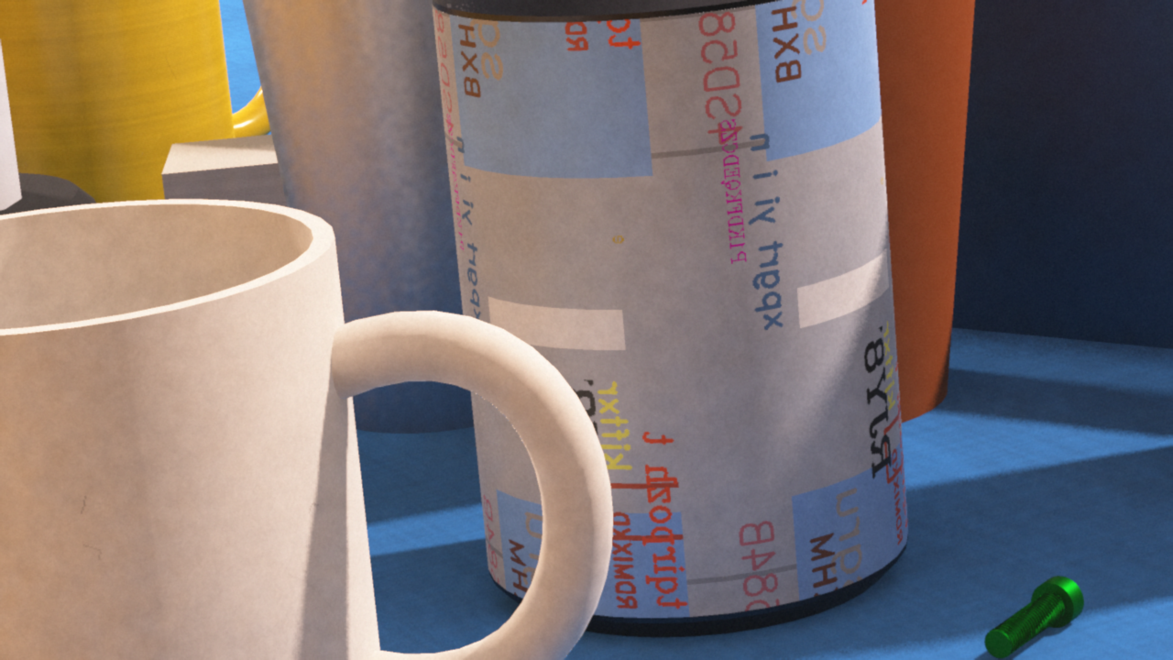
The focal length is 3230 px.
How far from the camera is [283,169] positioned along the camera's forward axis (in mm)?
669

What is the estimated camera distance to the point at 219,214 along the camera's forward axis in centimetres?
48.8

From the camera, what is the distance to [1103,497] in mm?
592

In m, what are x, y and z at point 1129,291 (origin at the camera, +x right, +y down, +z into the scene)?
(0.115, -0.008, 0.686)

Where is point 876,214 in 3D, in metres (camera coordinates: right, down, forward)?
(0.049, -0.019, 0.540)

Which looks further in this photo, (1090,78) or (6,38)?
(6,38)

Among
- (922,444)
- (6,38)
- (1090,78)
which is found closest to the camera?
(922,444)

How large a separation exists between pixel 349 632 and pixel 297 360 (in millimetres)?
42

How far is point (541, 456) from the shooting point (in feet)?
1.487

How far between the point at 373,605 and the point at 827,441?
9.7cm

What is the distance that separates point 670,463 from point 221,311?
0.118 m

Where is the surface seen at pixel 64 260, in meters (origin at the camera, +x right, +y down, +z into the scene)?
(-0.080, -0.011, 0.496)

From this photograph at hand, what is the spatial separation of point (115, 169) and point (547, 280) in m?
0.337

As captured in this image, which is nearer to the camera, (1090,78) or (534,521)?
(534,521)

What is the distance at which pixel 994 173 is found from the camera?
698mm

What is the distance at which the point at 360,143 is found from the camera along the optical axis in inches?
25.59

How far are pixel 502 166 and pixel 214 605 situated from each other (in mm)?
116

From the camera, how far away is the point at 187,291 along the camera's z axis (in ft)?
1.624

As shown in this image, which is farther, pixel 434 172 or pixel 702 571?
pixel 434 172

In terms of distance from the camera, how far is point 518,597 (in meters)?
0.552

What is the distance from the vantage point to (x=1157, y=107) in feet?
2.199

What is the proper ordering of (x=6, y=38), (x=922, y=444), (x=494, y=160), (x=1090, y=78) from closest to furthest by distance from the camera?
1. (x=494, y=160)
2. (x=922, y=444)
3. (x=1090, y=78)
4. (x=6, y=38)

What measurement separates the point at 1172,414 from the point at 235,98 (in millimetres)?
504
